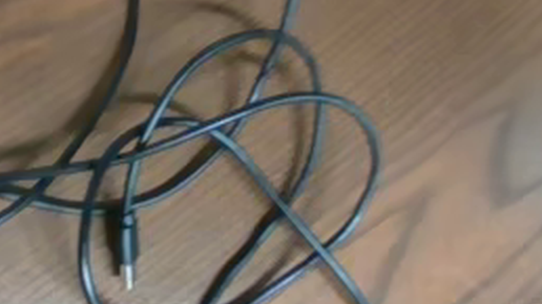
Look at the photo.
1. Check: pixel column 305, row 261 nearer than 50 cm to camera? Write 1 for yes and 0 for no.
1
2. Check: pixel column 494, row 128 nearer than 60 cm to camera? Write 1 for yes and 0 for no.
1
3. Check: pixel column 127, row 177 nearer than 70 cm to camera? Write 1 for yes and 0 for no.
1
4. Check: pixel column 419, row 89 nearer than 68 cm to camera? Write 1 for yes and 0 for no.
1
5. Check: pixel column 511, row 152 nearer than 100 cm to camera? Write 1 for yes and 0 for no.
1
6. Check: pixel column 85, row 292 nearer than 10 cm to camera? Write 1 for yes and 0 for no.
0
